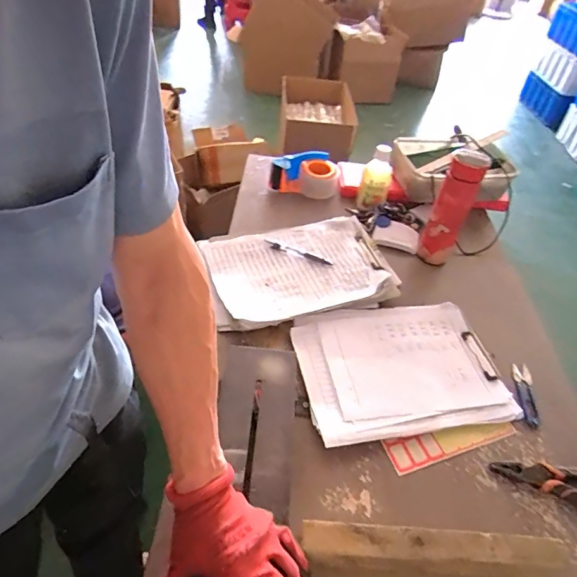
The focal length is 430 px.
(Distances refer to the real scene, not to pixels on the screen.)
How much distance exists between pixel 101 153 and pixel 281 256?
1.827ft

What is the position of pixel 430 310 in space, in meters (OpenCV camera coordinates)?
(0.250, 0.039, 0.755)

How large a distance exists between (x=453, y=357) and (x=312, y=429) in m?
0.260

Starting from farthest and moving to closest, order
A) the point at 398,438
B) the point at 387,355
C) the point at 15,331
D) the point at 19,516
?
the point at 387,355 → the point at 398,438 → the point at 19,516 → the point at 15,331

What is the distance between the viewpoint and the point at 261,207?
3.150 ft

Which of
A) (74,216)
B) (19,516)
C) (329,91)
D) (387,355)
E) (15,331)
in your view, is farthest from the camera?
(329,91)

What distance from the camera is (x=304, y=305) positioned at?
720mm

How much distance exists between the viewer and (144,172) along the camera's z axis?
0.985 feet

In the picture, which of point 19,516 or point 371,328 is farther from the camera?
point 371,328

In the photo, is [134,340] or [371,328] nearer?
[134,340]

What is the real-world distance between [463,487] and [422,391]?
0.129 m

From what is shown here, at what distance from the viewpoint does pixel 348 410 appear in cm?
60.8

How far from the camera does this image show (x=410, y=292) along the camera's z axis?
0.876 metres

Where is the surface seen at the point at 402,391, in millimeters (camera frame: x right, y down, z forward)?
(165, 149, 624)

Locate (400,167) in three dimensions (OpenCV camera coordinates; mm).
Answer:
(256, -276, 974)

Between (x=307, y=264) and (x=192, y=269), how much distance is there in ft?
1.408

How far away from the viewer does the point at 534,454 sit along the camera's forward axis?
1.956 ft

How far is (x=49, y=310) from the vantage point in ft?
0.926

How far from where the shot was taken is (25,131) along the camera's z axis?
21.1 cm

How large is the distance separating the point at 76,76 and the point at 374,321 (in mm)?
594

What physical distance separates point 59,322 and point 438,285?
0.744 metres

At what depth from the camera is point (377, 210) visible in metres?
0.934

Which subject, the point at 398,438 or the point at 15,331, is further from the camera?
the point at 398,438
